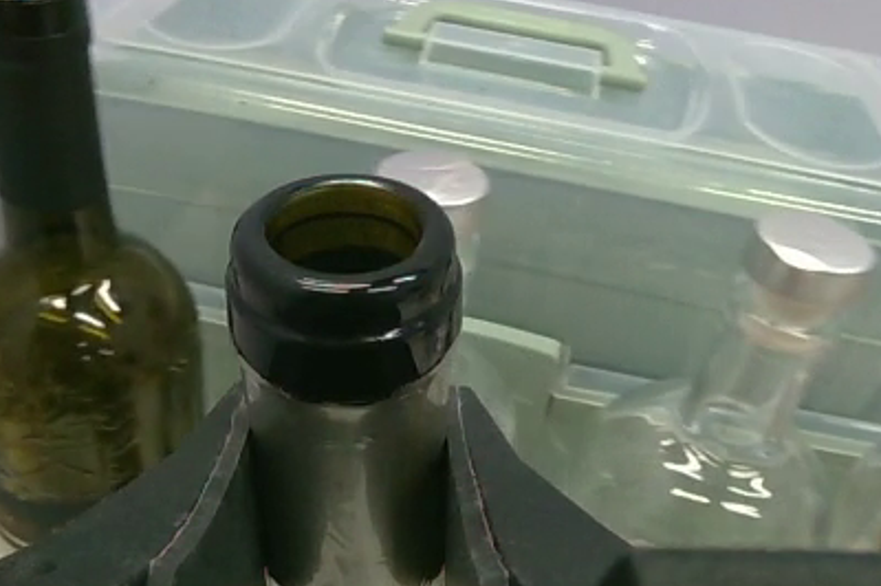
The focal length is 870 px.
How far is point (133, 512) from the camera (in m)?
0.090
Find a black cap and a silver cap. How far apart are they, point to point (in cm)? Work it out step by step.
Black cap: pixel (351, 285), depth ≈ 9.6 cm
Silver cap: pixel (811, 261), depth ≈ 23.4 cm
Offset across the image ≈ 11.8 cm
Depth offset = 23.4 - 9.6 = 13.8 cm
Straight-line distance = sqrt(offset across the image^2 + depth offset^2) = sqrt(11.8^2 + 13.8^2) = 18.2 cm
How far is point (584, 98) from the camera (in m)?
0.376
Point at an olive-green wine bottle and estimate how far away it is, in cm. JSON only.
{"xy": [75, 349], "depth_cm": 23.9}
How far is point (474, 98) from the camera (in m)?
0.367
